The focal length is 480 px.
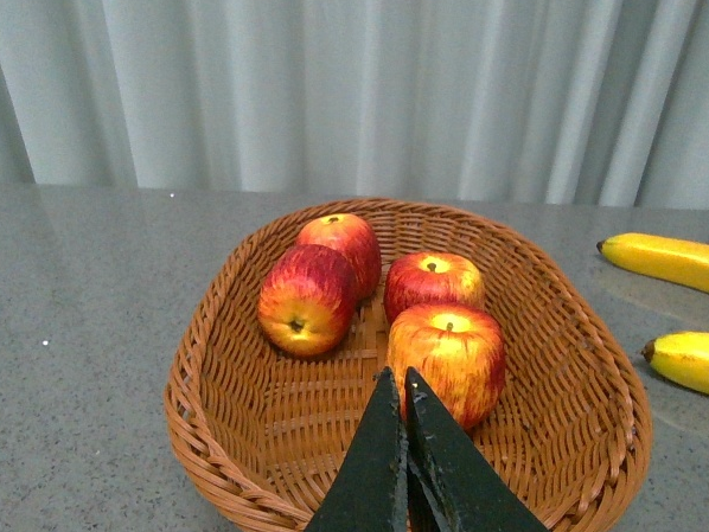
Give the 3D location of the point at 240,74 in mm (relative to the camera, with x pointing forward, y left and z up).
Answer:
(594, 144, 241)

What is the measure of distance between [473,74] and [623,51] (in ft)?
0.59

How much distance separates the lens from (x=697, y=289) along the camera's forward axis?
45.6 cm

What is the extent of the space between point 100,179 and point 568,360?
691 millimetres

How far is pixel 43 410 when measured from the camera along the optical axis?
0.967ft

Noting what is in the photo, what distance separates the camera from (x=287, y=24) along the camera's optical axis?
586mm

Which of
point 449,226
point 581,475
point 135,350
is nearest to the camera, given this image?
point 581,475

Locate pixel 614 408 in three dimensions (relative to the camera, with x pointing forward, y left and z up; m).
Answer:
(0.223, -0.123, -0.067)

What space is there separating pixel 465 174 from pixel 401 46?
187 mm

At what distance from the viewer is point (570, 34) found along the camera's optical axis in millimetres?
578

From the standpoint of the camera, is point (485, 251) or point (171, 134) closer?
point (485, 251)

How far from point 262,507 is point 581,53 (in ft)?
2.01

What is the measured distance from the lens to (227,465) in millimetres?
182

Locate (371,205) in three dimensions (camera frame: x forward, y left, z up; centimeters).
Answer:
(44.6, -1.6, 5.6)

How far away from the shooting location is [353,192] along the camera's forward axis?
669 millimetres

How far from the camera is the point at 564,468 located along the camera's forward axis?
0.745 ft

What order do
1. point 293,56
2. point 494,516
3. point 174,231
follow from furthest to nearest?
point 293,56 → point 174,231 → point 494,516

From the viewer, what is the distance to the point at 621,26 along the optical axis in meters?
0.57

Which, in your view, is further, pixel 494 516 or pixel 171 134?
pixel 171 134

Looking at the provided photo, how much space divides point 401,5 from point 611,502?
55.7cm

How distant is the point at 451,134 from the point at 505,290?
33.7 cm

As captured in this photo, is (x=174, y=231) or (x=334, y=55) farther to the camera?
(x=334, y=55)

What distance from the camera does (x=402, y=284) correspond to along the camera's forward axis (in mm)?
315
